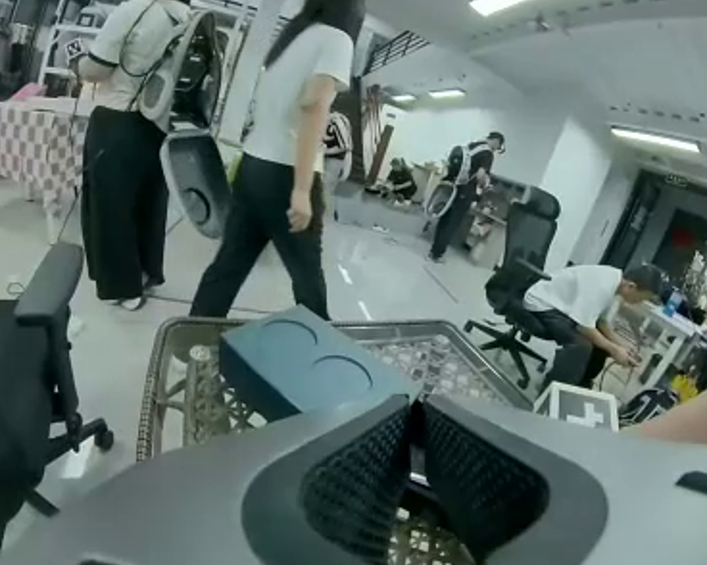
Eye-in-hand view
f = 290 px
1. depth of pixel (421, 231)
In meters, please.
4.11
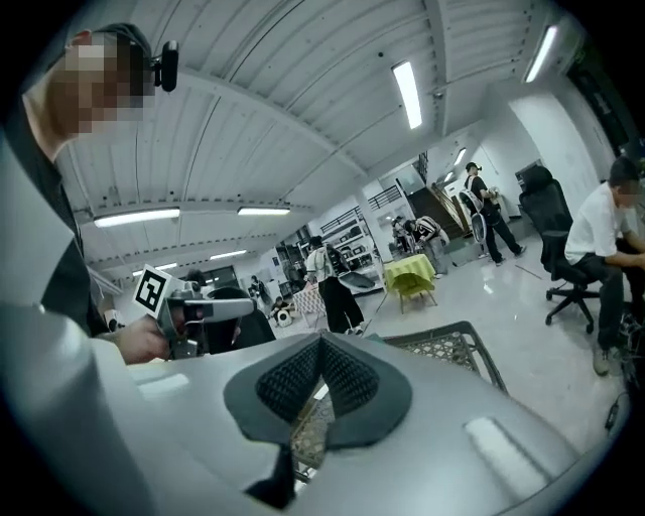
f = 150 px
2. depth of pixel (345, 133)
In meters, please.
2.01
